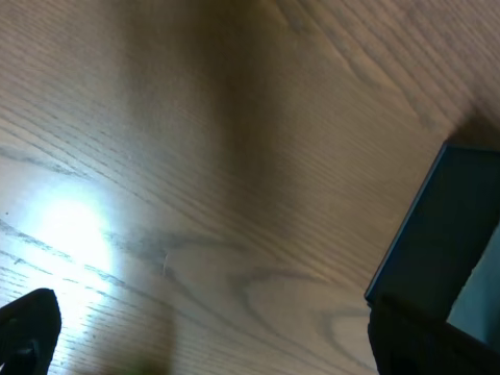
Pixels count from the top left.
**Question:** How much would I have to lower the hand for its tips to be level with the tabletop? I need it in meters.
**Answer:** 0.192

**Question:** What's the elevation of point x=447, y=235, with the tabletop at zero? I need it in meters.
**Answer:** 0.049

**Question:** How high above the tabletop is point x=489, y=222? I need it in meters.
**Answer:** 0.073

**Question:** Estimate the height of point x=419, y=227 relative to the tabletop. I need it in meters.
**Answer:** 0.021

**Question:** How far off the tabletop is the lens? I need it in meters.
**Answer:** 0.274

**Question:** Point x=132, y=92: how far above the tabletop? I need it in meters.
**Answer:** 0.000

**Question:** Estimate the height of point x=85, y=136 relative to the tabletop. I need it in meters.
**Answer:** 0.000

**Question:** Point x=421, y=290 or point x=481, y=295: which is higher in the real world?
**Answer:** point x=481, y=295

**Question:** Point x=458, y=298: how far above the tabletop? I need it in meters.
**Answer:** 0.083

